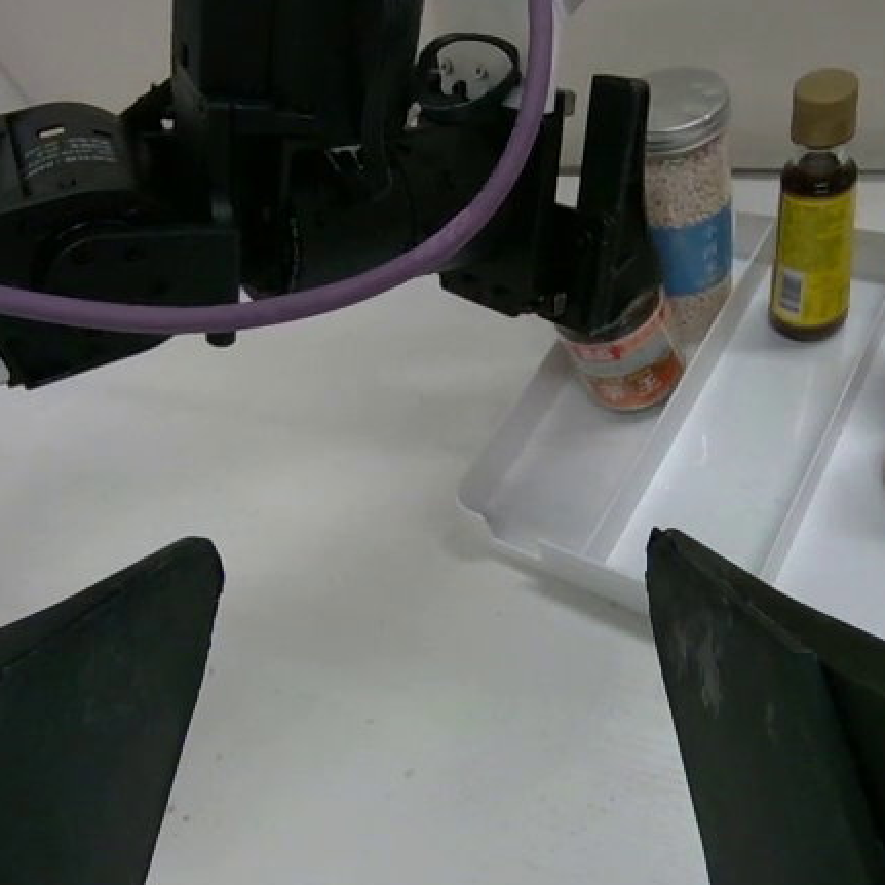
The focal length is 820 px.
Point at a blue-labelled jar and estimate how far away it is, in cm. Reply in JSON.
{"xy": [690, 187], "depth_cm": 41.2}
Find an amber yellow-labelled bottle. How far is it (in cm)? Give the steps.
Position in the image: (818, 181)
Edges: (782, 201), (855, 207)
Span in pixels = √((855 - 782)² + (207 - 201)²) = 73 px
True span ≈ 3.6 cm
Distance from the camera = focal length × true span / span in pixels = 820 × 3.6 / 73 = 40.4 cm
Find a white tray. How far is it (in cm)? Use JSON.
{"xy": [758, 460], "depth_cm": 43.6}
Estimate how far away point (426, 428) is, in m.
0.517
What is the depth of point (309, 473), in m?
0.520
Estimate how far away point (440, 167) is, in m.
0.287
